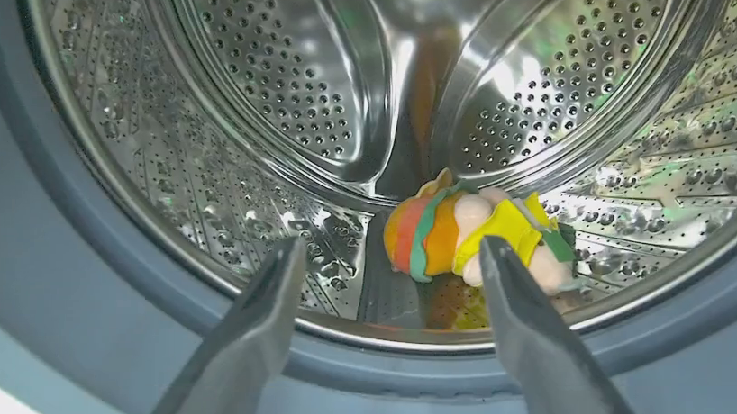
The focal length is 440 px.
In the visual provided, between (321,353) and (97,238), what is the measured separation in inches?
4.57

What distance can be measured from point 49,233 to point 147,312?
47 millimetres

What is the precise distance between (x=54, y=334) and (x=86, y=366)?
0.015m

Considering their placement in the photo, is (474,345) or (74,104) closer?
(74,104)

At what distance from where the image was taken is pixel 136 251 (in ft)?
0.634

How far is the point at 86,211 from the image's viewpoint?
6.98 inches

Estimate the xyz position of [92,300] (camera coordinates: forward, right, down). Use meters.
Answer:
(0.162, -0.098, 0.034)

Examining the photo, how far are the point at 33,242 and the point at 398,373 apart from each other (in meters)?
0.167

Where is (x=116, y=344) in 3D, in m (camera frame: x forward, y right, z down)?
(0.162, -0.090, 0.050)

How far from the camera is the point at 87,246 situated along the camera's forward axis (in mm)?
175

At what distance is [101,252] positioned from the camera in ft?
0.591

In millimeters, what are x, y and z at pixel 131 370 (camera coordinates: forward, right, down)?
(160, -84, 59)

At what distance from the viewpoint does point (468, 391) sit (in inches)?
8.64

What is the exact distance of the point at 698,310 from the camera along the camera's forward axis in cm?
18.6

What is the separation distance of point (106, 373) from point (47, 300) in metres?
0.031

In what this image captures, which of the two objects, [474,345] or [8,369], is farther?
[474,345]

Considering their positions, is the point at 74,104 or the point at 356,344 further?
the point at 356,344

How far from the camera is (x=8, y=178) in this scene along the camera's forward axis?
0.145 meters

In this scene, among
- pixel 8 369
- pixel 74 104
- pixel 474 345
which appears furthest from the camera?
pixel 474 345

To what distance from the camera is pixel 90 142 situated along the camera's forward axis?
0.614 ft

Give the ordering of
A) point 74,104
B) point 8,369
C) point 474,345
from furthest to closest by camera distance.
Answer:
point 474,345, point 74,104, point 8,369

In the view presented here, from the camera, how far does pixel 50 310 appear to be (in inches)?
5.74

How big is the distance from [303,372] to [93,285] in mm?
101
